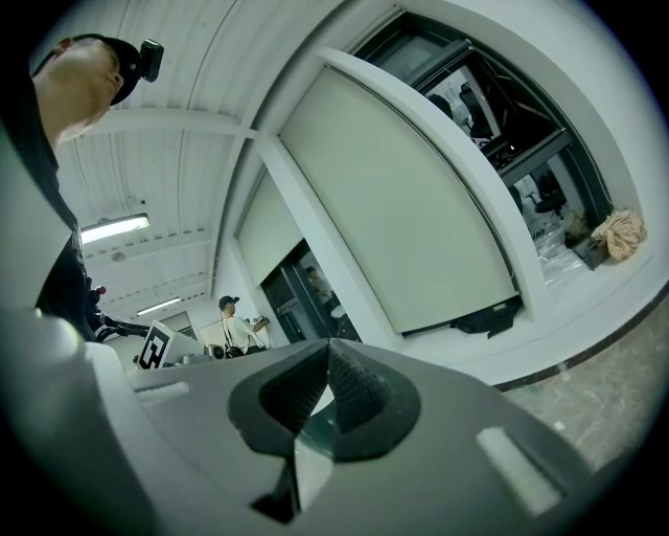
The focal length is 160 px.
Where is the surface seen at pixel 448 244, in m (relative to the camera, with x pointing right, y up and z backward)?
(0.570, 0.101, -0.668)

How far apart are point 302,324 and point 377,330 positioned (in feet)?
4.32

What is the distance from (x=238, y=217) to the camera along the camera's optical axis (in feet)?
6.66

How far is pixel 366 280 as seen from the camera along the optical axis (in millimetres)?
1007

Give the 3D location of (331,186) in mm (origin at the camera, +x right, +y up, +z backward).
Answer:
(-8, 531, -1006)

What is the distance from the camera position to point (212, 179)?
1492 mm

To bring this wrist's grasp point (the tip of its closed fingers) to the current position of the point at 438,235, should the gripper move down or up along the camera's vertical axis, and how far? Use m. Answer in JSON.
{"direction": "up", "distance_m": 0.202}

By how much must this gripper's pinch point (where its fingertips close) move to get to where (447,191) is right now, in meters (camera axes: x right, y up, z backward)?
(0.558, 0.407, -0.509)

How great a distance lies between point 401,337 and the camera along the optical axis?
97.1 cm

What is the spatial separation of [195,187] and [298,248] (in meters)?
1.52

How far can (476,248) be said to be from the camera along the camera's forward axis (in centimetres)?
59.2

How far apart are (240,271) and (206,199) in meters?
1.14

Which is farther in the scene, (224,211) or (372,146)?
(224,211)

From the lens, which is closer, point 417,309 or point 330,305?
point 417,309

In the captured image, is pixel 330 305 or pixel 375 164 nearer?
pixel 375 164

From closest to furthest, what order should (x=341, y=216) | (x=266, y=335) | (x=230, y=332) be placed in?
(x=341, y=216) → (x=230, y=332) → (x=266, y=335)

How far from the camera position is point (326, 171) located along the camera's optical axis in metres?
1.00

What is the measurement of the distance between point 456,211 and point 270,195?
161.9 cm

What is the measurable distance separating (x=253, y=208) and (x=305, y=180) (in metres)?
1.05

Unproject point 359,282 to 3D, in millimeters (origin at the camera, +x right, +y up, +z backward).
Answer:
(161, -106, -960)

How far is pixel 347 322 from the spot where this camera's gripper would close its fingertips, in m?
1.13

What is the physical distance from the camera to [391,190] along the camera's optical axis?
0.78 m

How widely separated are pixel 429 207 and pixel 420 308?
0.55 meters

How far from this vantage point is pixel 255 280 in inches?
86.27

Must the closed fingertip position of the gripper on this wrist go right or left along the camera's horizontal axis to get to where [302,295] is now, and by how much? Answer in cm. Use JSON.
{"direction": "left", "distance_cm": 34.0}

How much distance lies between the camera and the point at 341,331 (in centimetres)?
119.5

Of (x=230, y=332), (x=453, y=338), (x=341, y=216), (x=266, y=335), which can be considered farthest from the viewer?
(x=266, y=335)
